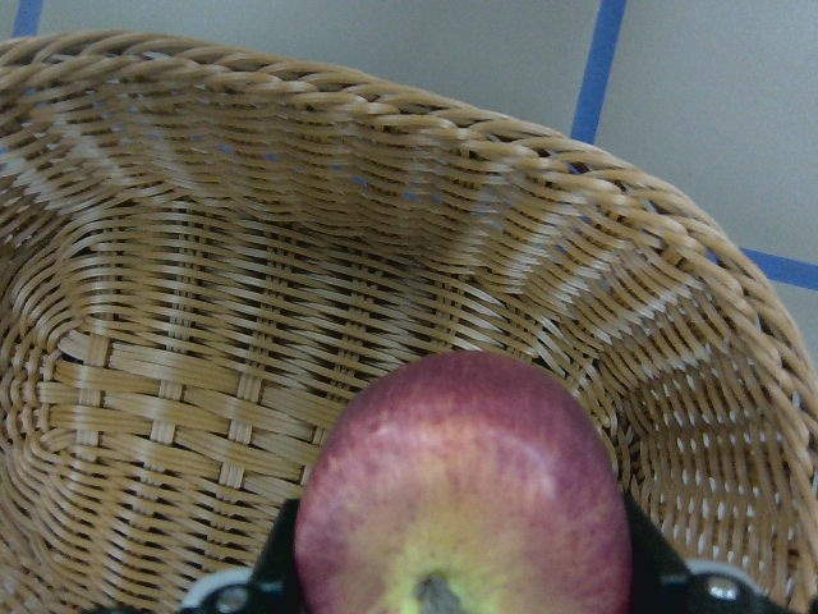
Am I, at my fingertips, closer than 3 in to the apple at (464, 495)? Yes
